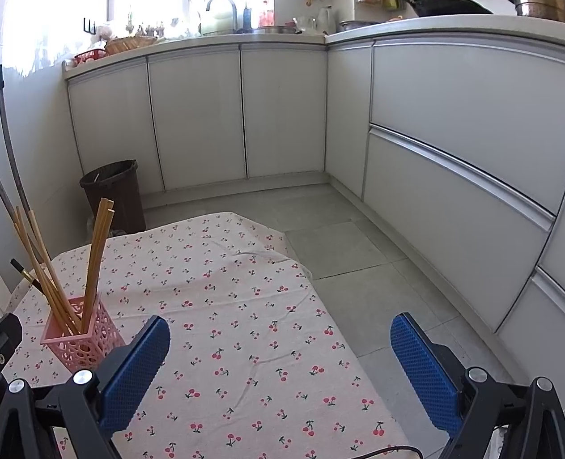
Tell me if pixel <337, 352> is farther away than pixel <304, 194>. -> no
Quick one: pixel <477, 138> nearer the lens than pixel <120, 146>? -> yes
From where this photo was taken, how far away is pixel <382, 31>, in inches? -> 26.4 inches
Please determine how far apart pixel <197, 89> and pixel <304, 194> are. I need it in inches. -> 28.1 inches
